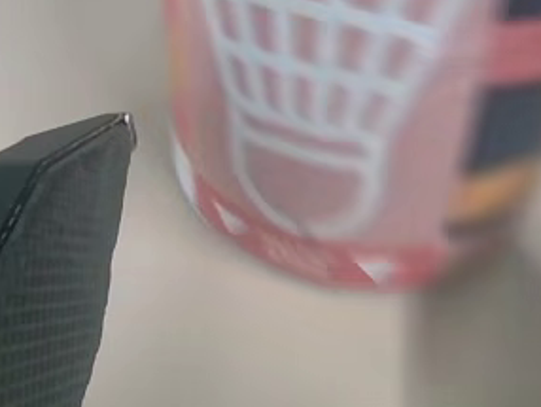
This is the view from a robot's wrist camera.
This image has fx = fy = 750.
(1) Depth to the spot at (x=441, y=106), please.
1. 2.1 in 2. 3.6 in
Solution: 2.
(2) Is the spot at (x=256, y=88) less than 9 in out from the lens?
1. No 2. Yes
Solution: 2.
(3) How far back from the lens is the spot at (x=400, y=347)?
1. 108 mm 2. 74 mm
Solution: 1.
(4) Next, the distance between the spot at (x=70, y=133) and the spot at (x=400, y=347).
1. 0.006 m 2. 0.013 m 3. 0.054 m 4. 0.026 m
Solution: 3.
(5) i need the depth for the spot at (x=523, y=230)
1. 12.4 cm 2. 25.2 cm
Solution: 1.
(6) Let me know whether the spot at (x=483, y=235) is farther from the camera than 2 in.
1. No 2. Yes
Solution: 2.
